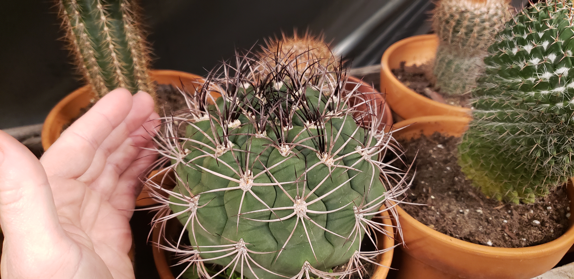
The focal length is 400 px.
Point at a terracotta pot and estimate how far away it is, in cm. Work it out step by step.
Pixel: (84, 100)
Edge pixels: (42, 131), (202, 78)
Size in the image = √((202 - 42)² + (131 - 78)²) = 169 px
Real size ≈ 15.5 cm
Distance from the camera = focal length × real size / size in the image = 400 × 15.5 / 169 = 36.7 cm
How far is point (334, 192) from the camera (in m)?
0.21
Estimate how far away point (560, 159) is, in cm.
24.1
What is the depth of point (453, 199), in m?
0.31
